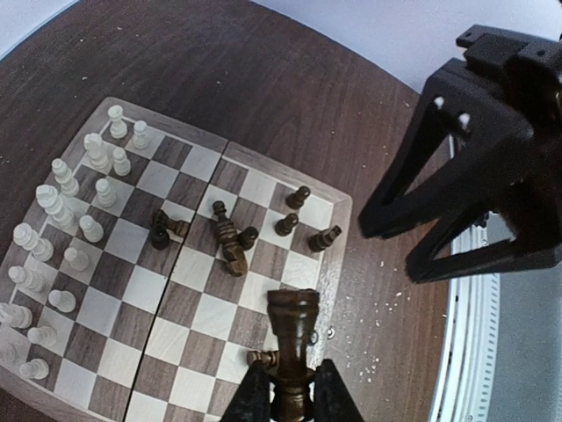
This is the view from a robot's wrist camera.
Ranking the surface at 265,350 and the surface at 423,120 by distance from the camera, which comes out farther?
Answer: the surface at 265,350
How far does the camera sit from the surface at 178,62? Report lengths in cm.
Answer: 33.0 cm
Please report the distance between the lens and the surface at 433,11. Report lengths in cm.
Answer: 41.4 cm
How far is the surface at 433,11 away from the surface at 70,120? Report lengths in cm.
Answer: 60.1 cm
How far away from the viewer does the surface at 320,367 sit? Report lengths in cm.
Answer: 8.5 cm
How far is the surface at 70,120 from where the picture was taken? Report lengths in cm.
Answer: 25.0 cm
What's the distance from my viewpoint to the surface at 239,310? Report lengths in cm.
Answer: 22.7 cm
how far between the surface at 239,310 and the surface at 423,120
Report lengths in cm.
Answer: 18.9 cm
